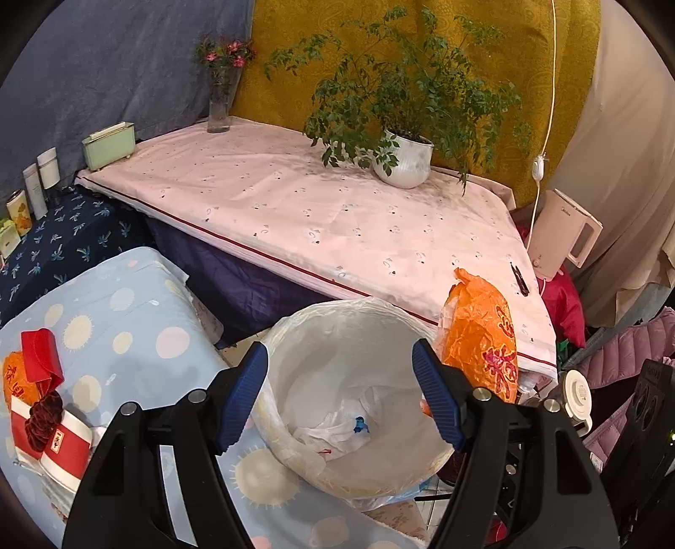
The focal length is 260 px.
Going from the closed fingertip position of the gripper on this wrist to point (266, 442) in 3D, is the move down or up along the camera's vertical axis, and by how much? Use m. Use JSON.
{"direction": "down", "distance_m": 0.128}

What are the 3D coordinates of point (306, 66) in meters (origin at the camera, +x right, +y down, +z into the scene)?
(-0.112, -0.748, 0.710)

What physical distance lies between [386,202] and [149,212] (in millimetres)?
520

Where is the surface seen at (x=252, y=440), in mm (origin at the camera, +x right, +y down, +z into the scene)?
(-85, 165, 209)

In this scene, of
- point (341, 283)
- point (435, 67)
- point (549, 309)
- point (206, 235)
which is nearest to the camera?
point (341, 283)

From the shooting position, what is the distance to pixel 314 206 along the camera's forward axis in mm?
492

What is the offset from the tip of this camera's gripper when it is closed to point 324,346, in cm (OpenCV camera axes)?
(-2.0, 7.5, 25.4)

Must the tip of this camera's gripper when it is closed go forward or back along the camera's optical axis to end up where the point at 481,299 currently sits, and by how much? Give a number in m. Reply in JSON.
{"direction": "forward", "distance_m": 0.031}

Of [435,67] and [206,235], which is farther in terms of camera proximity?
[435,67]

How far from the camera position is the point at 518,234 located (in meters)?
0.608

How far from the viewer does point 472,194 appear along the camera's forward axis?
2.409 feet

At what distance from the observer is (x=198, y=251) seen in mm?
663

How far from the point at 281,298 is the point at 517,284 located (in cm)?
58.2

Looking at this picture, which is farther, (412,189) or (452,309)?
(412,189)

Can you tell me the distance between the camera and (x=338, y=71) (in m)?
0.558

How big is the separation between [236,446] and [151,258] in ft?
1.105

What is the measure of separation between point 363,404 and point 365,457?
11.8 centimetres

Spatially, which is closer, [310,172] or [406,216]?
[406,216]

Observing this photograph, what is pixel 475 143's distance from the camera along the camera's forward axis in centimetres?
56.1

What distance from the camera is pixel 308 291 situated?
0.384m

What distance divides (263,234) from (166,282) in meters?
0.173

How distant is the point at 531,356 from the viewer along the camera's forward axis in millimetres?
308

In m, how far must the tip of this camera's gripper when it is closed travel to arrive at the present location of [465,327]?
0.086

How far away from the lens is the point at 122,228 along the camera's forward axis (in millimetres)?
556

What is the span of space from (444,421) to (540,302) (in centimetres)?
49.9

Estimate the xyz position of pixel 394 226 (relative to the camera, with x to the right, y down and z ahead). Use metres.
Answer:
(0.109, -0.093, 0.492)

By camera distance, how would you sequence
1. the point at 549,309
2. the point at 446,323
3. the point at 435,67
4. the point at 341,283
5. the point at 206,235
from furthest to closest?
the point at 549,309
the point at 435,67
the point at 206,235
the point at 341,283
the point at 446,323
